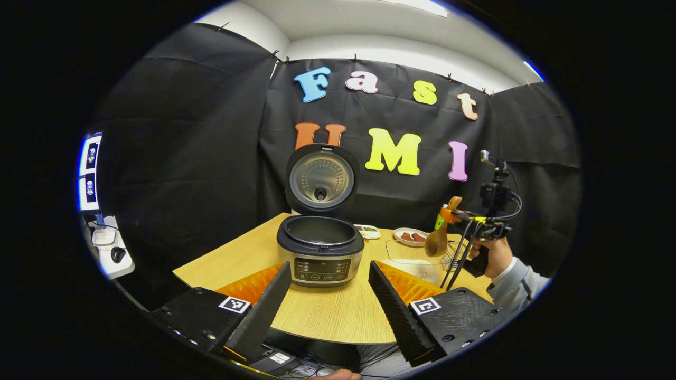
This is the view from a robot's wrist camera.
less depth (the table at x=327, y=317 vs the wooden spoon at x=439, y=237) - The table.
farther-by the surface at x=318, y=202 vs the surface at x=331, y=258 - 195 mm.
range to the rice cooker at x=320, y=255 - 313 mm.
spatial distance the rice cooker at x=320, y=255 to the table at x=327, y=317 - 156 mm.
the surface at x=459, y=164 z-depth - 893 mm.
